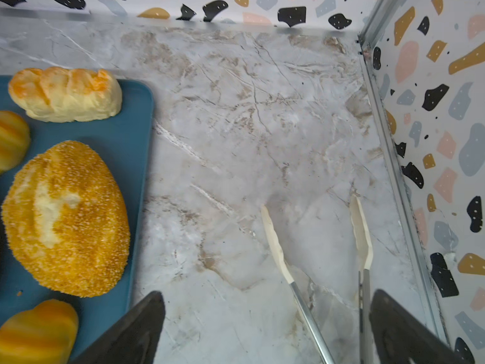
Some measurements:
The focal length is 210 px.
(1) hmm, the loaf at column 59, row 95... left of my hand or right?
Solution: left
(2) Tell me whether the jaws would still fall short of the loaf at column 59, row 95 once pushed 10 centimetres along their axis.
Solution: yep
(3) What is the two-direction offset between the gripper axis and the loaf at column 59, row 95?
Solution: 25.9 centimetres to the left / 5.9 centimetres up
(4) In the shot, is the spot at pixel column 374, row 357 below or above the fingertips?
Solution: below
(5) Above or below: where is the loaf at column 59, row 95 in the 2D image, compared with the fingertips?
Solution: above
